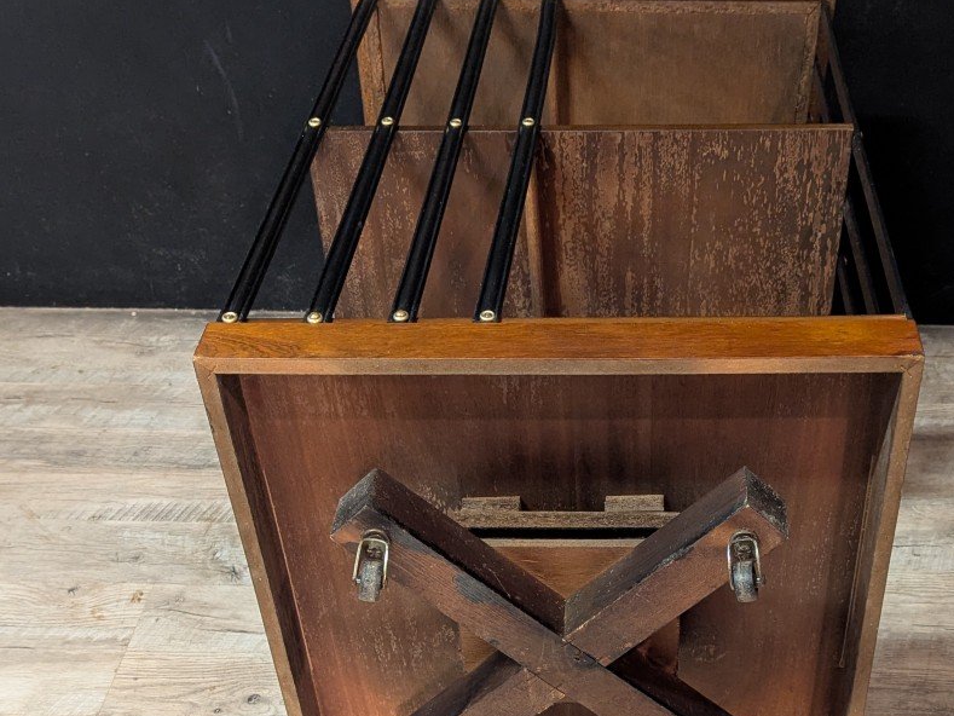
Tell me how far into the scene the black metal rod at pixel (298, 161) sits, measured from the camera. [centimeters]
Relative to the camera, the black metal rod at pixel (298, 161) sits at a depth of 135.6 cm.
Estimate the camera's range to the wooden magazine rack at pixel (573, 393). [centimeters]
Measured from the camera, the wooden magazine rack at pixel (573, 393) is 125.3 cm away.
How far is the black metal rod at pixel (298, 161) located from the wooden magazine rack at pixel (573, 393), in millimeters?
The actual distance between the black metal rod at pixel (298, 161) and the wooden magazine rack at pixel (573, 393) is close to 274 mm.
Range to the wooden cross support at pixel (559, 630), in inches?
The wooden cross support at pixel (559, 630) is at a depth of 50.0 in.
